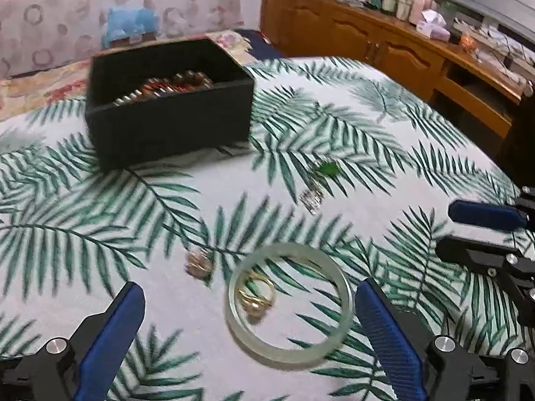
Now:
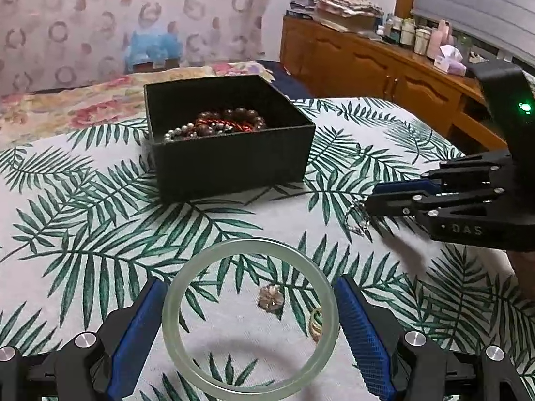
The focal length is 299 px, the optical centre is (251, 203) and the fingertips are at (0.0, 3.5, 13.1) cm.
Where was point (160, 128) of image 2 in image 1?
[106, 97]
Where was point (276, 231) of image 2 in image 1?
[214, 193]
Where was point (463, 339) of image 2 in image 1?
[426, 313]
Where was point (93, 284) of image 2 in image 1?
[33, 256]
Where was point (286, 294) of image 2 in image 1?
[218, 259]
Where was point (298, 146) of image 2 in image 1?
[238, 103]
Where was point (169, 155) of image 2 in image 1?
[103, 121]
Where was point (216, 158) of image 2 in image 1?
[152, 121]
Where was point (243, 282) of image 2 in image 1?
[174, 247]
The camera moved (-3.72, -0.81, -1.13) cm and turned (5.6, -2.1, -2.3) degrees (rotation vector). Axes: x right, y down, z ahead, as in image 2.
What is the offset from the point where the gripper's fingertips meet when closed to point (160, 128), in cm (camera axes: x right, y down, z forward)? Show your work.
In image 1: (106, 97)
Lens distortion: too large to triangulate
Depth ≈ 30.2 cm
Right of the camera ≈ -9.8 cm
Down from the camera ≈ -8.1 cm
Offset = (right, down, depth) - fingertips = (-9.8, -8.1, 30.2) - (0.0, 3.5, 13.1) = (-9.8, -11.6, 17.1) cm
Is that point where the fingertips would close? no
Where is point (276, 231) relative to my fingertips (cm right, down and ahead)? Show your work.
In image 1: (214, 193)
Lens distortion: small
With the camera's turn undone = (214, 193) rotated by (-5.6, 2.1, 2.3) degrees = (225, 221)
Disparity in x = 225 - 276 = -51 px
Pixels from centre = 225 - 251 = -26 px
Depth = (focal length * move right - pixels from centre * move ahead) / disparity = (299 * (-3.72) - (-26) * (-1.13)) / (-51) = (-1112.28 - 29.38) / (-51) = -1141.66 / (-51) = 22.4 cm
Right of the camera = (x - centre x) * depth / focal length = (276 - 251) * 22.4 / 299 = 1.9 cm
Down from the camera = (y - centre y) * depth / focal length = (231 - 203) * 22.4 / 299 = 2.1 cm
Offset = (right, down, depth) - fingertips = (1.9, 2.1, 22.4) - (0.0, 3.5, 13.1) = (1.9, -1.4, 9.3) cm
Is that point where the fingertips would close? no
